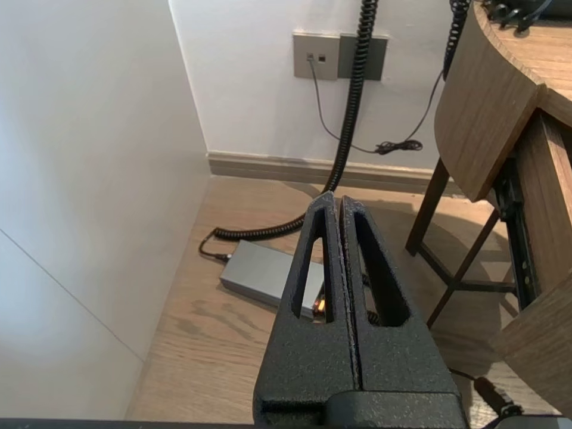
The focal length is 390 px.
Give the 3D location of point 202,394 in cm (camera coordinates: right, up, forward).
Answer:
(-14.9, -32.4, 69.5)

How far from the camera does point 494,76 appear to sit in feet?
1.115

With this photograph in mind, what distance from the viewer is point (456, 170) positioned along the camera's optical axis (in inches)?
16.78

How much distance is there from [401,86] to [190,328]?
637 millimetres

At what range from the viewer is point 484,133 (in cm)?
37.0

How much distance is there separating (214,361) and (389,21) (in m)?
0.691

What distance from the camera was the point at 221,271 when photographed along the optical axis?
80.0 cm

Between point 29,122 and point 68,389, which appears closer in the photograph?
point 29,122

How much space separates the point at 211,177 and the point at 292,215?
248mm

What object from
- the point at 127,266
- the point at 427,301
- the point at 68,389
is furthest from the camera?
the point at 427,301

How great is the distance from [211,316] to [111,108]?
1.423 feet

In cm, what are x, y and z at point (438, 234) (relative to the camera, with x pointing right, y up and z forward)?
(36.0, -4.7, 89.6)

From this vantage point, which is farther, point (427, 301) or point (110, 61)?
point (427, 301)

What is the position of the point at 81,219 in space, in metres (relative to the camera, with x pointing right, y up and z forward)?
(-0.269, -0.007, 0.522)

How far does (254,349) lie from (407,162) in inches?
21.46

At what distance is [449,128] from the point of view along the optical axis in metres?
0.428

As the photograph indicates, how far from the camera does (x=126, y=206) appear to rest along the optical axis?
62.7 cm

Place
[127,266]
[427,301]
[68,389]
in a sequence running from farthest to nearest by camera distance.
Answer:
[427,301]
[127,266]
[68,389]

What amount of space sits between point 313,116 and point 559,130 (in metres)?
0.567

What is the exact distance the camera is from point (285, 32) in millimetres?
708

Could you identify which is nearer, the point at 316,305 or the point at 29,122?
the point at 29,122

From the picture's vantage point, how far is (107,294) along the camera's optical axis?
1.967ft

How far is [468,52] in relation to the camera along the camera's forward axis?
37.7 cm
